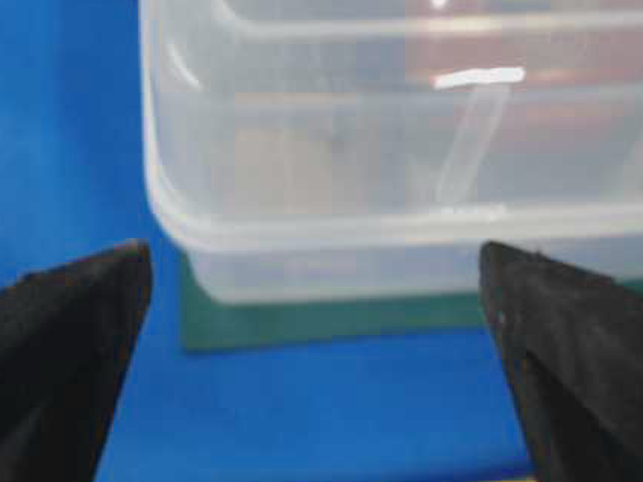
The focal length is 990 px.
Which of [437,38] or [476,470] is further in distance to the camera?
[476,470]

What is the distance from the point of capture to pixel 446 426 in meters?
0.316

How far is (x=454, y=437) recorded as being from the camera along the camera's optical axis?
1.032 feet

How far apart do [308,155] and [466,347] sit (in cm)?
11.8

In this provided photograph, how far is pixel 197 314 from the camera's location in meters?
0.326

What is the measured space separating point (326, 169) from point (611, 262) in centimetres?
11.8

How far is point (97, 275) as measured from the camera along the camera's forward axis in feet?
0.434

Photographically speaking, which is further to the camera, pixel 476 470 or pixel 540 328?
pixel 476 470

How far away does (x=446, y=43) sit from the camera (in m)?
0.200

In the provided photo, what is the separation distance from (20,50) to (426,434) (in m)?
0.204

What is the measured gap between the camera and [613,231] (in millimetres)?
265

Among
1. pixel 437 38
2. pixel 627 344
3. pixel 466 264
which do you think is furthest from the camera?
pixel 466 264

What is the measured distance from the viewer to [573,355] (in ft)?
0.376

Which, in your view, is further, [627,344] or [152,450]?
[152,450]

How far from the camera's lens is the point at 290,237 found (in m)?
0.256

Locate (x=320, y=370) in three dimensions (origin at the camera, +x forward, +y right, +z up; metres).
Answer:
(0.322, 0.000, -0.042)

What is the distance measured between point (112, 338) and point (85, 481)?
19 mm

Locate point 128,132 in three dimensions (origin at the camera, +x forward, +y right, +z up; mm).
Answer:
(355, -70, 39)

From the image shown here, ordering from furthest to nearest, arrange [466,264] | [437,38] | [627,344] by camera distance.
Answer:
[466,264]
[437,38]
[627,344]

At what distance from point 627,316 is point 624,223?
0.162 meters

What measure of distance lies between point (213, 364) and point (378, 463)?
0.062 metres

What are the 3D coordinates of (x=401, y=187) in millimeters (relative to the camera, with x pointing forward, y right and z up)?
(254, 21, 14)

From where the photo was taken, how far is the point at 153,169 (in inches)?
10.28
